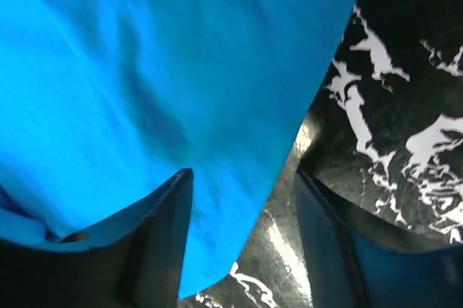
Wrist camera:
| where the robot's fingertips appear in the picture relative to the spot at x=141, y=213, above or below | above |
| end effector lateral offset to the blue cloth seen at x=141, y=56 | 4 cm left |
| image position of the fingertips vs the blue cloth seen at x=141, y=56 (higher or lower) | lower |
